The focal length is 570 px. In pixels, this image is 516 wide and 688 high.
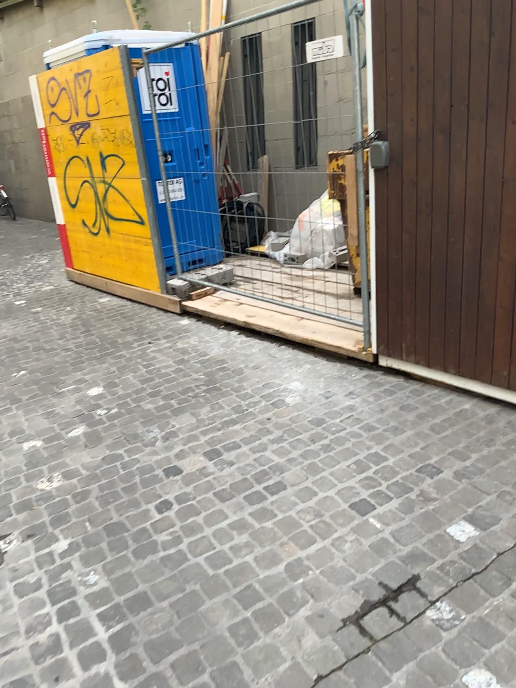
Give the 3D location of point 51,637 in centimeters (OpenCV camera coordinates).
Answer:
(-67, 98, 187)

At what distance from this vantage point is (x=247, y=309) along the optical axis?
4457mm

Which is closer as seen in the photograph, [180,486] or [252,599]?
[252,599]

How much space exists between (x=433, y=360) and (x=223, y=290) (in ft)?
7.43

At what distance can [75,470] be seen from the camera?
9.14 ft

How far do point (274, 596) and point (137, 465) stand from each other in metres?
1.10

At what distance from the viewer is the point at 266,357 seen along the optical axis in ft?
12.7

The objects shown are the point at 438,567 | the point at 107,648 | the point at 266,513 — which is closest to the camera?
the point at 107,648

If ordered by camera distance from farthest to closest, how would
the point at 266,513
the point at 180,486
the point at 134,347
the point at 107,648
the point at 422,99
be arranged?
the point at 134,347 → the point at 422,99 → the point at 180,486 → the point at 266,513 → the point at 107,648

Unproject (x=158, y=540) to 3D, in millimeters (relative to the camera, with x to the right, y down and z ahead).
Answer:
(-387, 802, 2252)

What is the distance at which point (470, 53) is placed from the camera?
2.51 m

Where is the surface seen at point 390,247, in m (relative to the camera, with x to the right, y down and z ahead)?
(0.73, -0.49, 3.16)

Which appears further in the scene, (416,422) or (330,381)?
(330,381)

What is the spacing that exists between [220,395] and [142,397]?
49 centimetres

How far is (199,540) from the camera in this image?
2.23 m

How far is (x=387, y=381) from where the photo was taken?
3334mm

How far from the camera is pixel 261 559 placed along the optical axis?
2098 mm

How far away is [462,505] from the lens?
7.41ft

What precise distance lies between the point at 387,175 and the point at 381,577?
2005mm

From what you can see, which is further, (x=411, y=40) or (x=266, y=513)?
(x=411, y=40)

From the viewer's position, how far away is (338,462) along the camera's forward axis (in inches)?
103

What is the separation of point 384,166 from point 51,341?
2964mm

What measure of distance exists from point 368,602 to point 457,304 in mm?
1649
